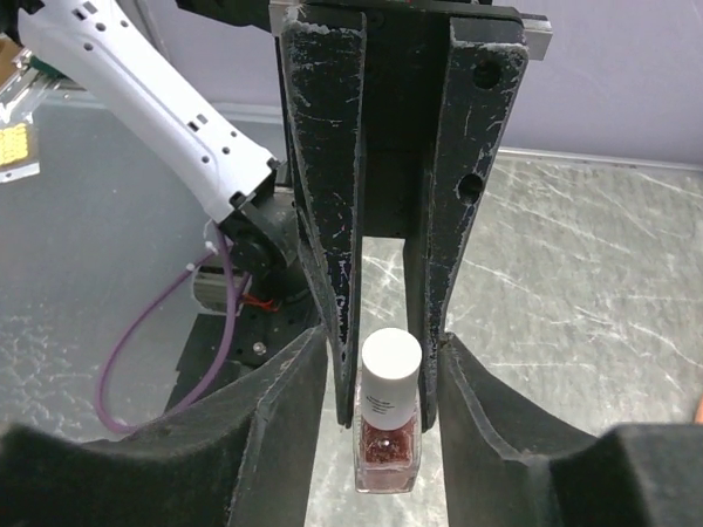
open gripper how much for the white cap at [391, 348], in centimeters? 1.5 centimeters
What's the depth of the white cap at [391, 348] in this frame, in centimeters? 13.4 centimeters
